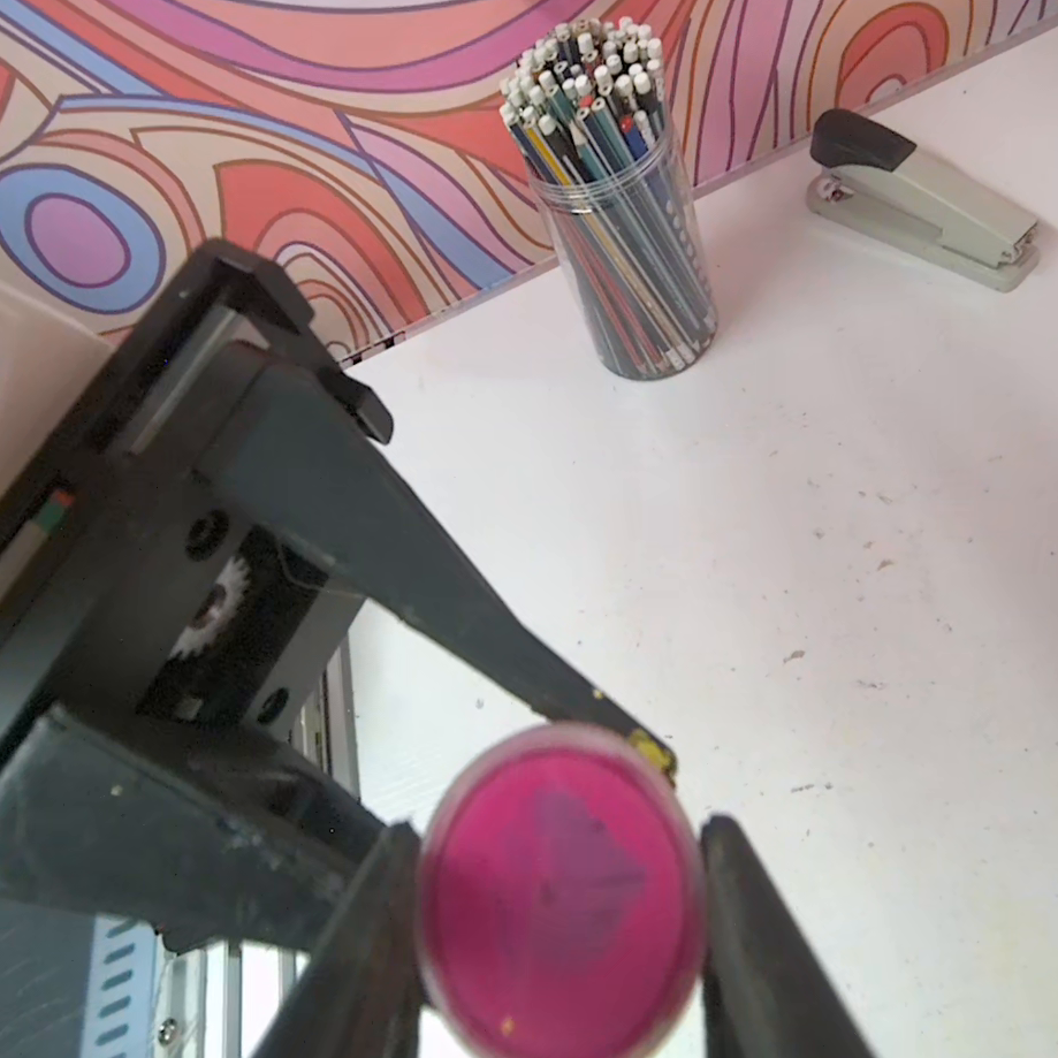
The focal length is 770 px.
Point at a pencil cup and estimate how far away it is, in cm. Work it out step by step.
Location: (624, 228)
Edge pixels: (574, 285), (700, 243)
Size in the image = sqrt((700 - 574)**2 + (285 - 243)**2) = 133 px
True size ~ 7.8 cm
Depth = focal length * true size / size in the image = 770 * 7.8 / 133 = 45.2 cm
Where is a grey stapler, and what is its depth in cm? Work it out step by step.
Location: (885, 184)
Edge pixels: (811, 153), (1035, 248)
Size in the image = sqrt((1035 - 811)**2 + (248 - 153)**2) = 243 px
True size ~ 14.4 cm
Depth = focal length * true size / size in the image = 770 * 14.4 / 243 = 45.6 cm
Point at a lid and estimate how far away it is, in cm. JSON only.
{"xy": [563, 880], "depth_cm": 8.4}
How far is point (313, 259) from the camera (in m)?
0.617
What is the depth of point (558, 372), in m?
0.532
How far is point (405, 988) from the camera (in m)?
0.078
